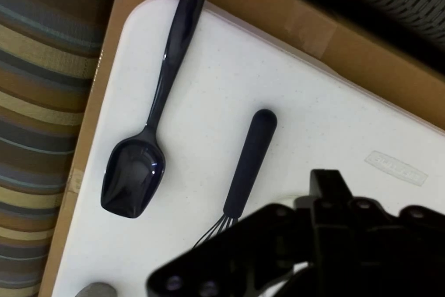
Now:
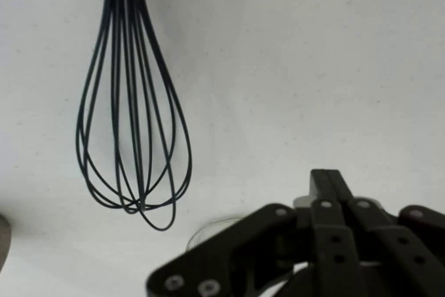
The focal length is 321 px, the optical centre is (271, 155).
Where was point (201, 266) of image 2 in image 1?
on the gripper
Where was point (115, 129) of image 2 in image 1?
hidden
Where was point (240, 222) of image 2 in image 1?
on the gripper
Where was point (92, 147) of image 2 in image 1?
hidden
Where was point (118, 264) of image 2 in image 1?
out of view
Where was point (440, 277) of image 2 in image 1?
on the gripper
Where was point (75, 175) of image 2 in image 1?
hidden
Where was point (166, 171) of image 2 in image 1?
hidden
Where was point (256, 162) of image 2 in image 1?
hidden
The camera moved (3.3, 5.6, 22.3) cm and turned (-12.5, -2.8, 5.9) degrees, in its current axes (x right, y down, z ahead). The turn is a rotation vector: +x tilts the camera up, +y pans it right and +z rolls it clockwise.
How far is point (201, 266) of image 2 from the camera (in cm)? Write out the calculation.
Same point in image 1: it moves with the camera, so can't triangulate
Depth ≈ 9.1 cm
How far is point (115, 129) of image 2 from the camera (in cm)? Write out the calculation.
Same point in image 1: hidden, so can't triangulate
Depth ≈ 19.7 cm
